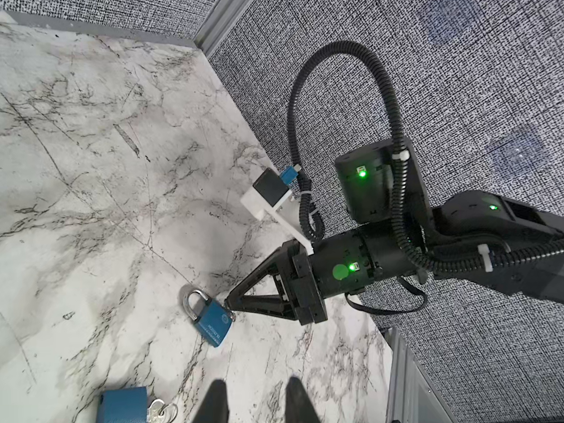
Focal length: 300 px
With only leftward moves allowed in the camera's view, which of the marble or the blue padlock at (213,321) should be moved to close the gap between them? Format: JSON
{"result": "the blue padlock"}
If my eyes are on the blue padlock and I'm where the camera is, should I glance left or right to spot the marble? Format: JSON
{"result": "left"}
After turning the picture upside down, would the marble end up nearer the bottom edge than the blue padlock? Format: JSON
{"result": "yes"}
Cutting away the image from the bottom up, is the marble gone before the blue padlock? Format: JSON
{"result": "no"}
